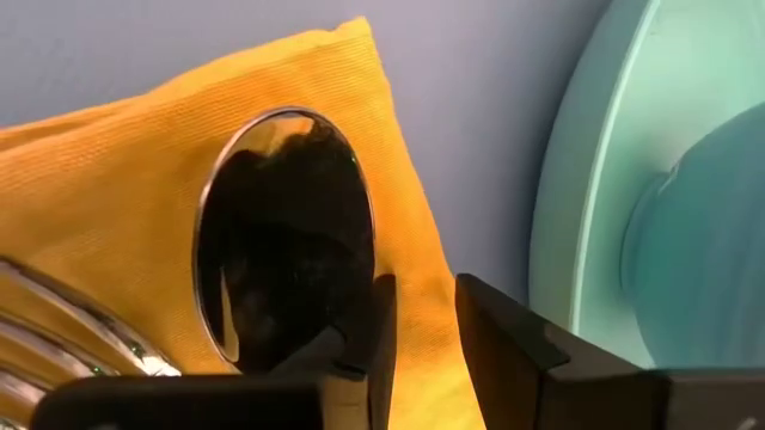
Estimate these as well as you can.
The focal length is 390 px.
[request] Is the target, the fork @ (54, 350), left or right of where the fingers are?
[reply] left
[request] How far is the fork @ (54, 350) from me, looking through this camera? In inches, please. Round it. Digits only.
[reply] 3
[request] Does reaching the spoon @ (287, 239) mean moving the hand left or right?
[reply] left
